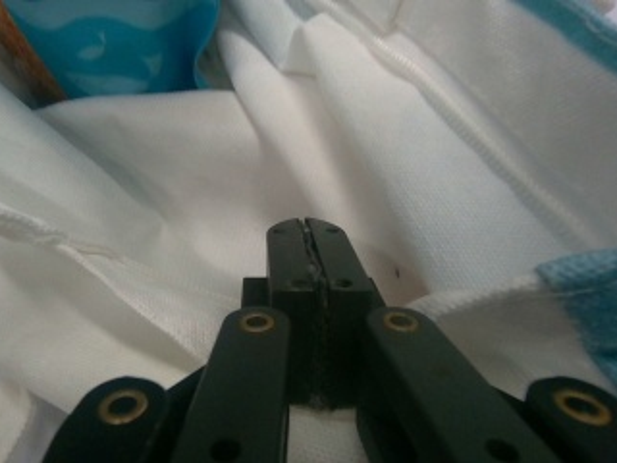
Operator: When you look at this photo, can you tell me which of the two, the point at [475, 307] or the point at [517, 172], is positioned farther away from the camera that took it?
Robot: the point at [517, 172]
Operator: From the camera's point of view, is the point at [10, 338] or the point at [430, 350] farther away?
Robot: the point at [10, 338]
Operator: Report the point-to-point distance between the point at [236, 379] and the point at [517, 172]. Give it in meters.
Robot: about 0.112 m
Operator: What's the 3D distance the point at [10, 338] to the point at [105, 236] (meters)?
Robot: about 0.045 m
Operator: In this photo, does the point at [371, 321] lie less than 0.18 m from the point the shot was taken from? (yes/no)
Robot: yes
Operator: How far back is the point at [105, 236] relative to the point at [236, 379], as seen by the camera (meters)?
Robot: about 0.088 m
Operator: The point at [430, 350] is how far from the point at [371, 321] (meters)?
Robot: about 0.011 m
